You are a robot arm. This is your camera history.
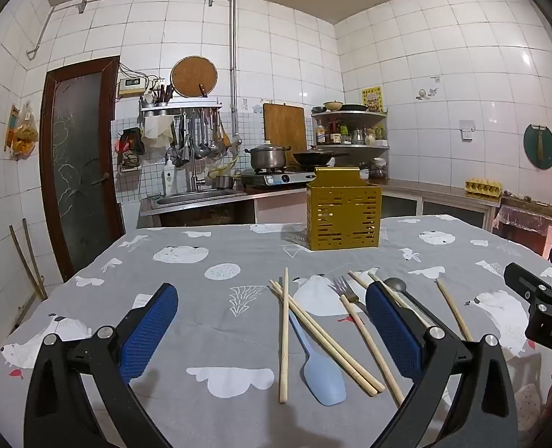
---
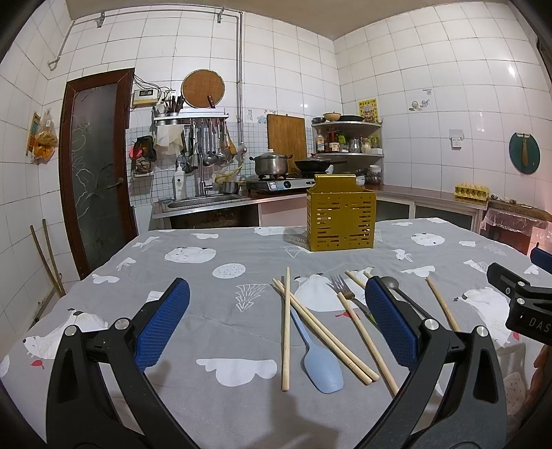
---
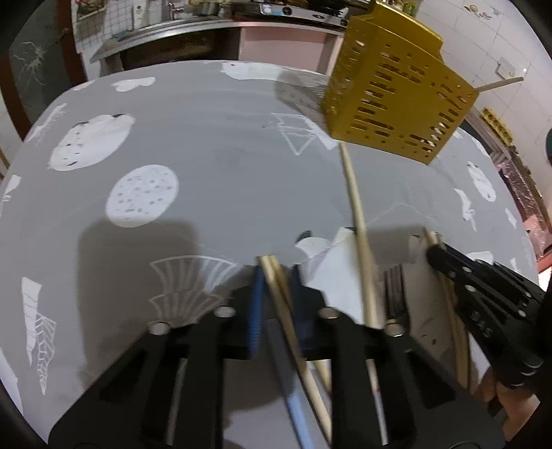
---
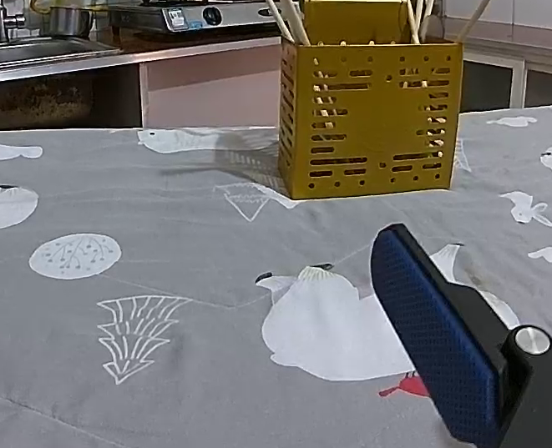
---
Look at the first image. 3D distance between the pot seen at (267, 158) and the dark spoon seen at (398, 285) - 131.0 cm
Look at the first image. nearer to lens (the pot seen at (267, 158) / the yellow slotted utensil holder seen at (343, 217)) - the yellow slotted utensil holder
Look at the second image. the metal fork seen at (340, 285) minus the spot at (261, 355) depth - 12.9 cm
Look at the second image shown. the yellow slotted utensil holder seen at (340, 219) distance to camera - 45.2 cm
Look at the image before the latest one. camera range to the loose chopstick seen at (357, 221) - 15.5 cm
